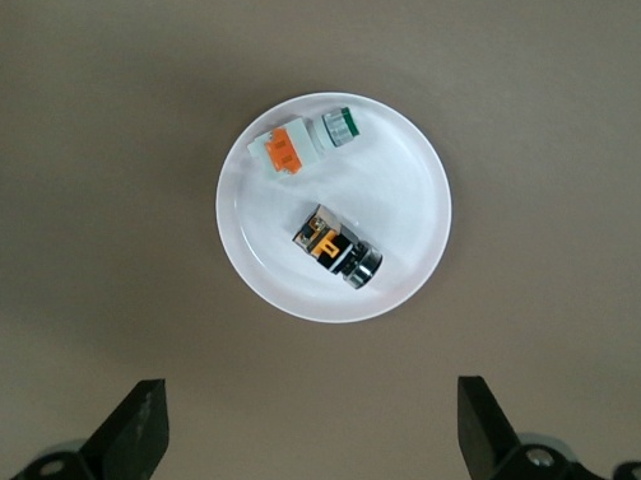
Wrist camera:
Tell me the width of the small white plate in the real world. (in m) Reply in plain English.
Somewhere near 0.186 m.
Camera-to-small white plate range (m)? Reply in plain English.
Maybe 0.392 m.
